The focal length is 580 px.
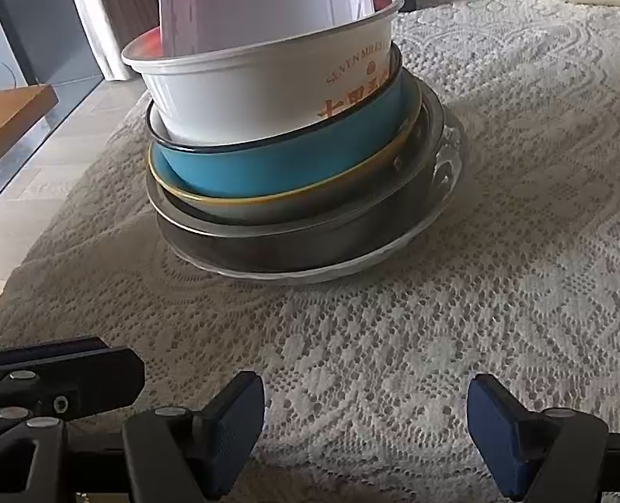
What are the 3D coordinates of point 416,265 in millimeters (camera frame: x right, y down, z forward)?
(58, 8, 313)

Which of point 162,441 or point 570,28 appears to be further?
point 570,28

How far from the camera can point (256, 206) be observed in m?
0.268

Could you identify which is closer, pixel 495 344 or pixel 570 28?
pixel 495 344

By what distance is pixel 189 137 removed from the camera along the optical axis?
27.4 cm

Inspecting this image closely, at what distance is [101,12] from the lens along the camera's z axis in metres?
1.485

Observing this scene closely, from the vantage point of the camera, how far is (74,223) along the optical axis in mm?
413

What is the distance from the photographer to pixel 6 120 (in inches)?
12.61

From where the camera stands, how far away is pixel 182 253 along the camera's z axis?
0.984 ft

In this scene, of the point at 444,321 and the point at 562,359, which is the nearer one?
the point at 562,359

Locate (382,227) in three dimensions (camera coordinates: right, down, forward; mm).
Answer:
(35, -12, 277)

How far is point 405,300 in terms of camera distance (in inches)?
11.69

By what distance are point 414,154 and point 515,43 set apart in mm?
276

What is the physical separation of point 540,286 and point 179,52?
233 millimetres

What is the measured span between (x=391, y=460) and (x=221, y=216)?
138mm

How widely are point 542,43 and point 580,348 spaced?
0.327 metres

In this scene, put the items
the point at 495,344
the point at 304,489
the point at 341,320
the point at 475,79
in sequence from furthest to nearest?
1. the point at 475,79
2. the point at 341,320
3. the point at 495,344
4. the point at 304,489

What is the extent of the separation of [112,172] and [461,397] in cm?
33.3

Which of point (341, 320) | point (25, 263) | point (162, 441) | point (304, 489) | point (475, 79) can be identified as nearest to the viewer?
point (162, 441)

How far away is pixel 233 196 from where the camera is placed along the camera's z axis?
27.3cm

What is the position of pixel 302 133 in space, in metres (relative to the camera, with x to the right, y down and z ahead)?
(-0.004, -0.052, 0.254)

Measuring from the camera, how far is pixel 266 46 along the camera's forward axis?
0.747 ft
